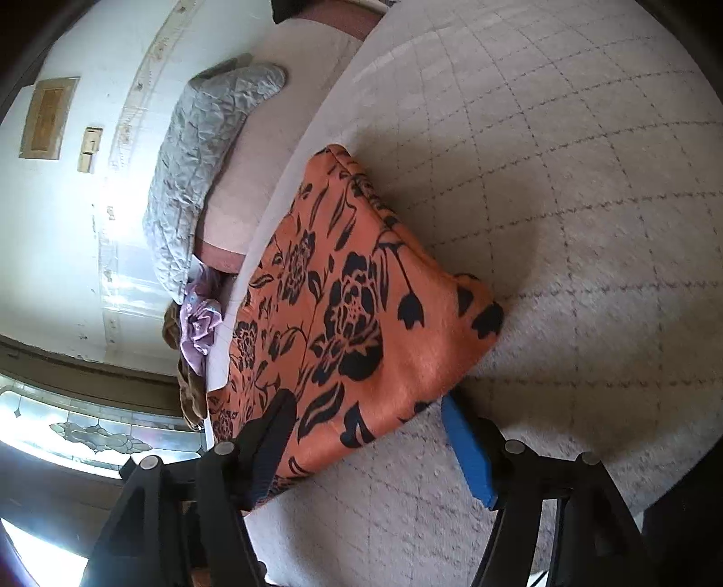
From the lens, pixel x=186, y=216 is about 515 mm away.
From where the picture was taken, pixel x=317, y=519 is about 175 mm away.
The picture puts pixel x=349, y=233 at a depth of 149 mm.
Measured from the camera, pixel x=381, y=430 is 105 mm away.
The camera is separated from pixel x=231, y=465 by 67 mm.
